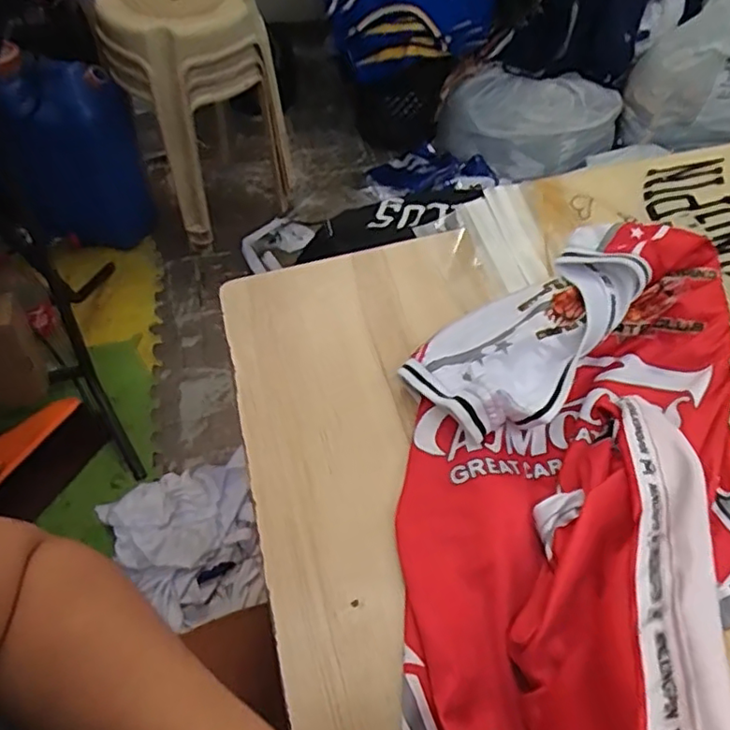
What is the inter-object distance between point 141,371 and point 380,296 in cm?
91.4

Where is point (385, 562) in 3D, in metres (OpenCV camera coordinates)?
(0.014, 0.142, 0.431)

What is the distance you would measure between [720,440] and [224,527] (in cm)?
85.8

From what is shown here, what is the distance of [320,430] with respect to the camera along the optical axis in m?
0.522

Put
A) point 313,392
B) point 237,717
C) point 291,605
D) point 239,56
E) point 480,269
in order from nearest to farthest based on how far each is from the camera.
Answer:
point 237,717 → point 291,605 → point 313,392 → point 480,269 → point 239,56

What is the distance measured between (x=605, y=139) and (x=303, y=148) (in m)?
0.877

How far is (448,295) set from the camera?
0.590m

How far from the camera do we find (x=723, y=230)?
0.587 metres

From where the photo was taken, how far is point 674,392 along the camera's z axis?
486 millimetres

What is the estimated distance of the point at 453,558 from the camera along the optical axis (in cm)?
41.9

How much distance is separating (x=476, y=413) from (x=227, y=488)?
780 millimetres

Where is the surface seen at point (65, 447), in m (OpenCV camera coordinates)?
(-0.573, 0.161, 1.179)

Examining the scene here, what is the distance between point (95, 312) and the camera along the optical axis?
1506 mm

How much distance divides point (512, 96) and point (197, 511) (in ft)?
4.334

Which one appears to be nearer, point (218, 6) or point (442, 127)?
point (218, 6)

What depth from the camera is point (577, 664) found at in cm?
33.6

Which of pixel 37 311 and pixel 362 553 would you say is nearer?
pixel 362 553

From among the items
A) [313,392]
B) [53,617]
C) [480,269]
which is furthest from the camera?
[480,269]

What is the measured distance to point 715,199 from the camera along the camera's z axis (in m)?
0.614

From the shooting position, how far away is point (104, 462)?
3.881 ft

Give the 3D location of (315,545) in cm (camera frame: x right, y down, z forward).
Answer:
(-3.7, 13.5, 44.8)

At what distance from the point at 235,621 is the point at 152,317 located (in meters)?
1.013
